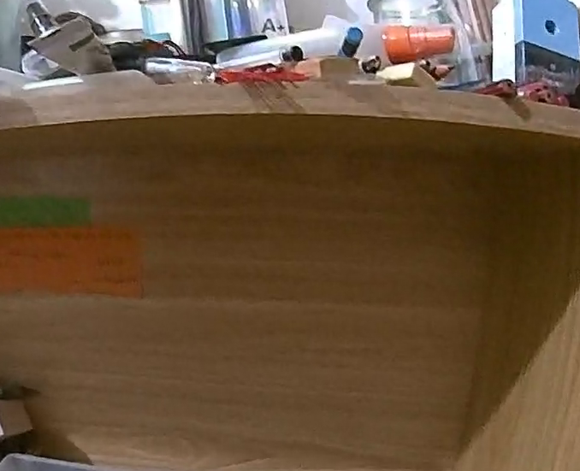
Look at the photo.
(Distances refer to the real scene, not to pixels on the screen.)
- distance the point at [109, 110] to the point at [564, 249]: 29.6 cm
- depth of the point at [385, 249]: 46.2 cm
- distance from camera to the point at [47, 263]: 44.9 cm
- closest to lens, the point at [221, 306] or the point at [109, 110]: the point at [109, 110]
- greater camera distance (the point at [564, 249], the point at [282, 345]): the point at [282, 345]
